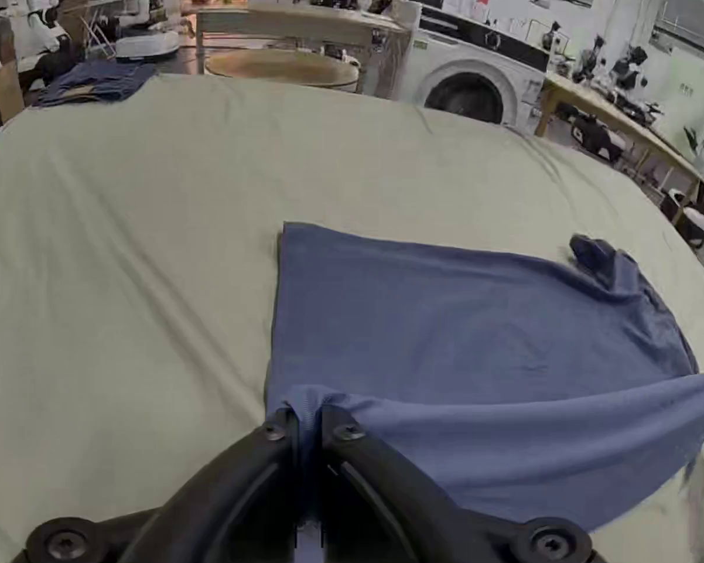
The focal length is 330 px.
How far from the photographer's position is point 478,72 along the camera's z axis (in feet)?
3.53

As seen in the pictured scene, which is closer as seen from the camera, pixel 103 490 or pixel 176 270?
pixel 103 490

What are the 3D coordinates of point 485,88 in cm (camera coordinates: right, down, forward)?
(56.1, -75.5, 113.8)

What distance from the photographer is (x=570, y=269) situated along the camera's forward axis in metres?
0.41

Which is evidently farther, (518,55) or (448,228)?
(518,55)

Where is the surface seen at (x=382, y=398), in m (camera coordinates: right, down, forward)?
(0.026, 0.093, 0.258)

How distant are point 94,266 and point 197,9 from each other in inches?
48.41

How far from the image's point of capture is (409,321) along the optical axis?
0.31m

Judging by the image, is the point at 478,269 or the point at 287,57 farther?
the point at 287,57

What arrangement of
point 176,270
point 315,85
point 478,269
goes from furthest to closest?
1. point 315,85
2. point 478,269
3. point 176,270

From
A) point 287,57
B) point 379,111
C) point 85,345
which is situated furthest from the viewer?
point 287,57

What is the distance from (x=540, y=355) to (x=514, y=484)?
0.554 feet

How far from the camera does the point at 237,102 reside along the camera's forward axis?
59.9 centimetres

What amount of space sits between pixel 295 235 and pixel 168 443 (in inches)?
9.41

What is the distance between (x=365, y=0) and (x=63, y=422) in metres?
2.82

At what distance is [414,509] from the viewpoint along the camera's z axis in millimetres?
70

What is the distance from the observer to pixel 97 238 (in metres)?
0.28

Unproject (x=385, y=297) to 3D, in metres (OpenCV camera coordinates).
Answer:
(0.032, 0.015, 0.325)

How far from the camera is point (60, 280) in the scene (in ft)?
0.79

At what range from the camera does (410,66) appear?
106.4 cm

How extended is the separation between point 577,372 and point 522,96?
127.3 cm

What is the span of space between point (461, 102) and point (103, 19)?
3.73 metres

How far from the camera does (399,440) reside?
0.626ft
